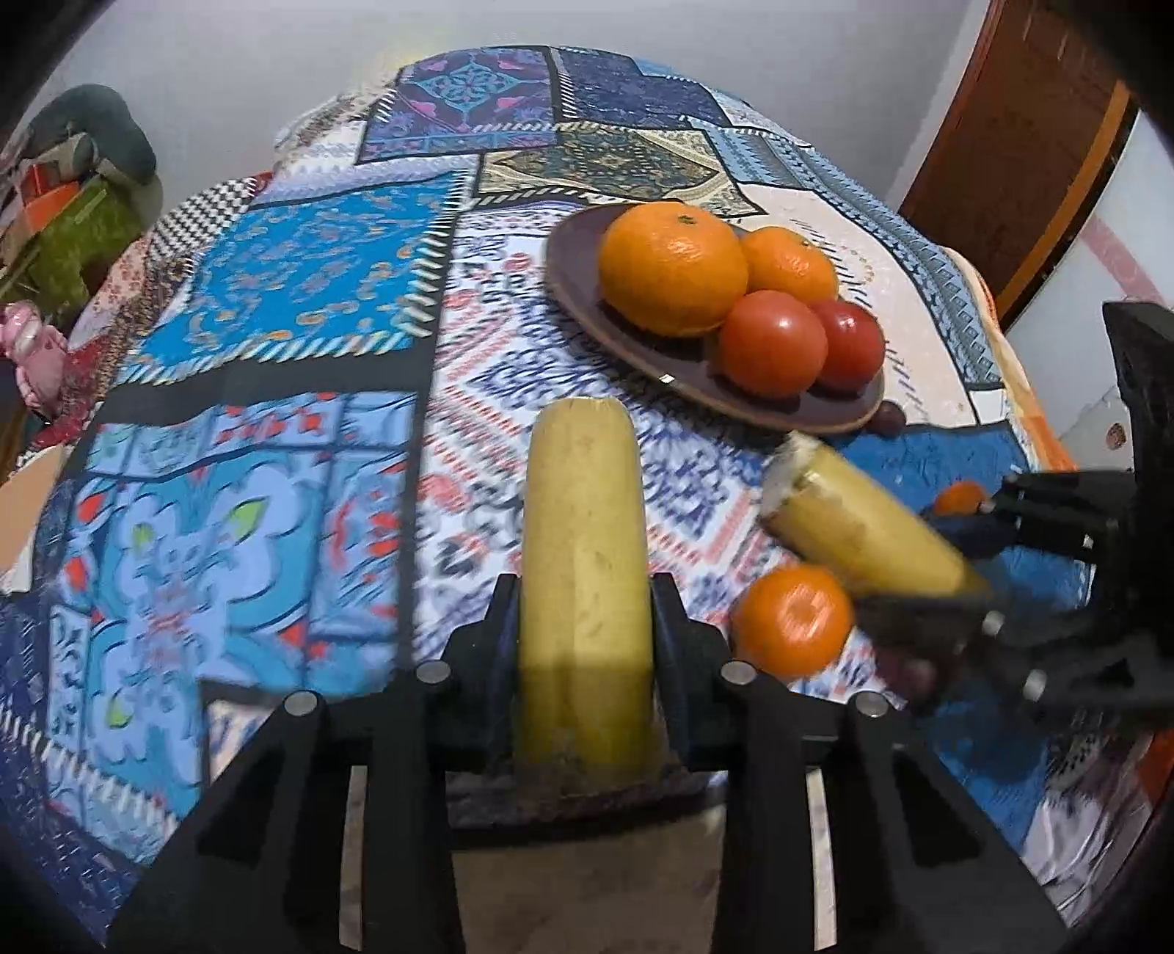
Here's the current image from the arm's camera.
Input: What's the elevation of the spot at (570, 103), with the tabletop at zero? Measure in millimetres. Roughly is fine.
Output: around 55 millimetres
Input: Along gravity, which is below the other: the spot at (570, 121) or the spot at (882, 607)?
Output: the spot at (882, 607)
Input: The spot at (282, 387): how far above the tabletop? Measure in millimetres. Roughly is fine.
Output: around 0 millimetres
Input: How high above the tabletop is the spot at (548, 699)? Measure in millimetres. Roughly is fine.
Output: around 27 millimetres
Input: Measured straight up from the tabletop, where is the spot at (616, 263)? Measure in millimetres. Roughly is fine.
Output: around 37 millimetres
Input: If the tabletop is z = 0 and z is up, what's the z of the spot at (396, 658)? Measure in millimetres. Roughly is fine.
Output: around 0 millimetres
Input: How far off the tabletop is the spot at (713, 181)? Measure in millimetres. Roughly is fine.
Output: around 18 millimetres
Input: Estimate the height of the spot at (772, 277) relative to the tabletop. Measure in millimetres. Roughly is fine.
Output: around 33 millimetres
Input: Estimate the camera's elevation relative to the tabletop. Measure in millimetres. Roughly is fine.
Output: around 122 millimetres
